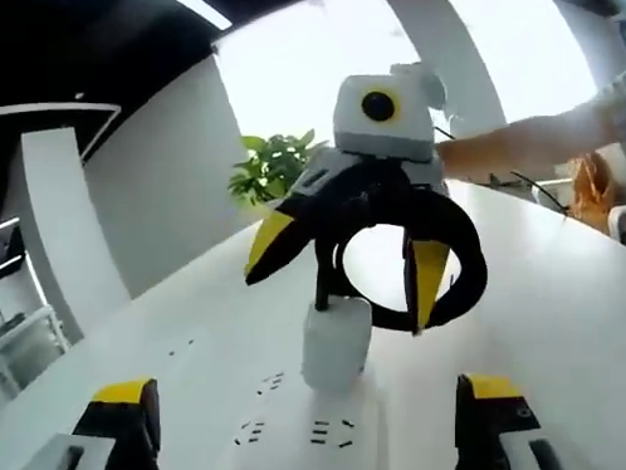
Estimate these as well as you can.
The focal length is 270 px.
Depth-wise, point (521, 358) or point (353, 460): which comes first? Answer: Point (353, 460)
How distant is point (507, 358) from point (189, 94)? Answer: 306.8 centimeters
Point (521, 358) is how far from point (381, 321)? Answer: 11.1 centimeters
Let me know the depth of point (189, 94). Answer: 232.9 centimeters
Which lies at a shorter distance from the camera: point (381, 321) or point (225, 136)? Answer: Point (381, 321)
